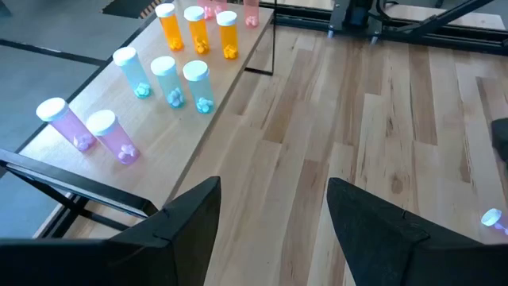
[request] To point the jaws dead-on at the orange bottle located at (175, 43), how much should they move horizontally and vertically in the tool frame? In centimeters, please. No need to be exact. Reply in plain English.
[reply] The in-plane displacement from the gripper axis to the orange bottle located at (175, 43) amounts to 13 cm left and 7 cm up.
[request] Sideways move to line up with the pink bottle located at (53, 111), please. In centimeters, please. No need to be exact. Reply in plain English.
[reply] To be in line with the pink bottle located at (53, 111), the fingertips should slide 21 cm left.
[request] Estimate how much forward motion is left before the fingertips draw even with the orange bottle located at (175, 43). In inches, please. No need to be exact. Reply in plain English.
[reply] In the gripper's forward direction, the gap from the tips to the orange bottle located at (175, 43) measures 13 in.
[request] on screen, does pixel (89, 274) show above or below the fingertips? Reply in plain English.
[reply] Pixel (89, 274) appears below the fingertips in the image.
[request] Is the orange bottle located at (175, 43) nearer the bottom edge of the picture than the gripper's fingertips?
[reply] No.
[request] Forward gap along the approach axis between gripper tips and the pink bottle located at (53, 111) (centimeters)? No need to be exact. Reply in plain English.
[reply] The forward distance from the fingertips along the approach axis to the pink bottle located at (53, 111) is 15 cm.
